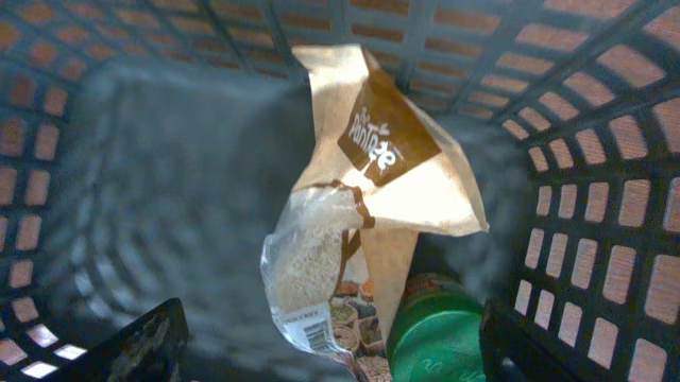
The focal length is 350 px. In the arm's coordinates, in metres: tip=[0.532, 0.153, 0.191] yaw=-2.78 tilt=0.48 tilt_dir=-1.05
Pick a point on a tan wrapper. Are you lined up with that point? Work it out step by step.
Tan wrapper: at (386, 187)
Spot straight below the gripper: (351, 261)
Gap right in the image ≈ 0.018 m
Gap up in the image ≈ 0.040 m
Image right, in the arm's axes = (cos(yaw), sin(yaw)) = (cos(-2.78), sin(-2.78)) = (-0.935, -0.354)
Image up, in the arm's axes = (-sin(yaw), cos(yaw)) = (0.354, -0.935)
Move = gap right × image right + gap up × image up = 0.018 × (-0.935, -0.354) + 0.040 × (0.354, -0.935) = (-0.003, -0.044) m
Target = tip + move = (0.532, 0.153) + (-0.003, -0.044) = (0.529, 0.109) m
Distance to move = √((-0.003)² + (-0.044)²) = 0.044 m
Lined up (within 0.02 m)? 0.044 ≥ 0.02, so no
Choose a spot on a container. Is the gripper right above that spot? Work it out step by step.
Container: at (432, 343)
Spot straight below the gripper: (351, 261)
Gap right in the image ≈ 0.043 m
Gap up in the image ≈ -0.042 m
Image right, in the arm's axes = (cos(yaw), sin(yaw)) = (cos(-2.78), sin(-2.78)) = (-0.935, -0.354)
Image up, in the arm's axes = (-sin(yaw), cos(yaw)) = (0.354, -0.935)
Move = gap right × image right + gap up × image up = 0.043 × (-0.935, -0.354) + (-0.042) × (0.354, -0.935) = (-0.055, 0.024) m
Target = tip + move = (0.532, 0.153) + (-0.055, 0.024) = (0.477, 0.177) m
Distance to move = √((-0.055)² + 0.024²) = 0.060 m
Lined up (within 0.02 m)? 0.060 ≥ 0.02, so no
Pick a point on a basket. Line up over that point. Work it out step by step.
Basket: at (596, 276)
Spot straight below the gripper: (351, 261)
Gap right in the image ≈ 0.129 m
Gap up in the image ≈ -0.006 m
Image right, in the arm's axes = (cos(yaw), sin(yaw)) = (cos(-2.78), sin(-2.78)) = (-0.935, -0.354)
Image up, in the arm's axes = (-sin(yaw), cos(yaw)) = (0.354, -0.935)
Move = gap right × image right + gap up × image up = 0.129 × (-0.935, -0.354) + (-0.006) × (0.354, -0.935) = (-0.123, -0.040) m
Target = tip + move = (0.532, 0.153) + (-0.123, -0.040) = (0.409, 0.113) m
Distance to move = √((-0.123)² + (-0.040)²) = 0.129 m
Lined up to begin with (within 0.02 m)? 0.129 ≥ 0.02, so no
